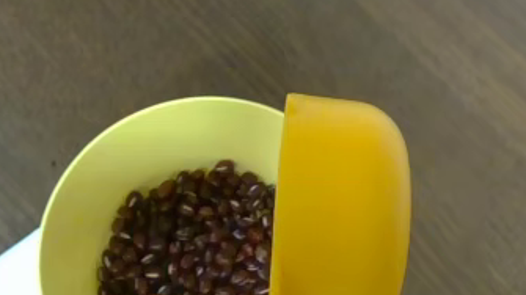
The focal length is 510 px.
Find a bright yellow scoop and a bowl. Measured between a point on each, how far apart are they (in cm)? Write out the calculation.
Bright yellow scoop: at (341, 207), depth ≈ 9.8 cm
Bowl: at (192, 131), depth ≈ 21.0 cm
Gap in the image plane ≈ 5.6 cm
Depth gap = 21.0 - 9.8 = 11.2 cm
Distance = √(gap in the image plane² + depth gap²) = √(5.6² + 11.2²) = 12.5 cm
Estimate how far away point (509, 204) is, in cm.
29.8
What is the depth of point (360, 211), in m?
0.098
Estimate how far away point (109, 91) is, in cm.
29.0
